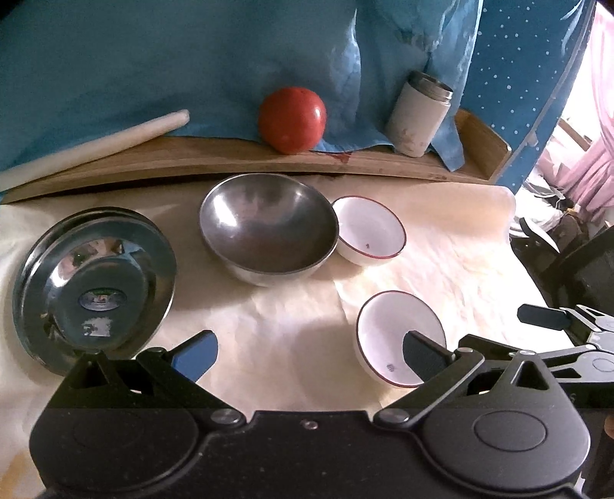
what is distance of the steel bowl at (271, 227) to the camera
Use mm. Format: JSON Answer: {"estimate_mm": 275}
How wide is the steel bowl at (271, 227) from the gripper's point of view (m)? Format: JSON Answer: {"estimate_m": 0.116}
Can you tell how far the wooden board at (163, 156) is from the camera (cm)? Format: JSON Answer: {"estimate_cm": 24.3}
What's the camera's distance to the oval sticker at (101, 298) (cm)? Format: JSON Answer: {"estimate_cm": 20.1}
